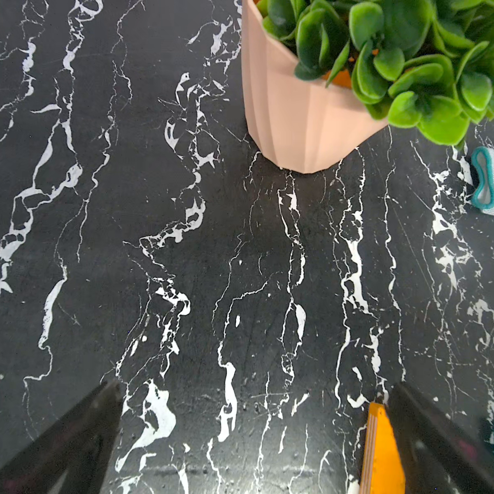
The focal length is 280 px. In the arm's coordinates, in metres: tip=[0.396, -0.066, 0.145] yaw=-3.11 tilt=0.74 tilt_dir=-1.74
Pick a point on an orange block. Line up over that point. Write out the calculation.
Orange block: at (383, 470)
Going straight down, the gripper lands at: (229, 353)
Gap right in the picture ≈ 0.118 m
Gap up in the picture ≈ -0.081 m
Picture right, in the arm's axes = (cos(yaw), sin(yaw)) = (cos(-3.11), sin(-3.11)) = (-1.000, -0.032)
Picture up, in the arm's axes = (-sin(yaw), cos(yaw)) = (0.032, -1.000)
Move = gap right · picture right + gap up · picture up = 0.118 · (-1.000, -0.032) + (-0.081) · (0.032, -1.000) = (-0.121, 0.077) m
Goal = tip + move = (0.396, -0.066) + (-0.121, 0.077) = (0.275, 0.011) m
Length of the move = √((-0.121)² + 0.077²) = 0.143 m
Lined up before the move (within 0.02 m)? 0.143 ≥ 0.02, so no
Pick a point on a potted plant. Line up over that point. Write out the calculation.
Potted plant: at (350, 67)
Going straight down, the gripper lands at: (229, 353)
Gap right in the picture ≈ 0.045 m
Gap up in the picture ≈ 0.133 m
Picture right, in the arm's axes = (cos(yaw), sin(yaw)) = (cos(-3.11), sin(-3.11)) = (-1.000, -0.032)
Picture up, in the arm's axes = (-sin(yaw), cos(yaw)) = (0.032, -1.000)
Move = gap right · picture right + gap up · picture up = 0.045 · (-1.000, -0.032) + 0.133 · (0.032, -1.000) = (-0.041, -0.134) m
Goal = tip + move = (0.396, -0.066) + (-0.041, -0.134) = (0.355, -0.200) m
Length of the move = √((-0.041)² + (-0.134)²) = 0.140 m
Lined up before the move (within 0.02 m)? 0.140 ≥ 0.02, so no
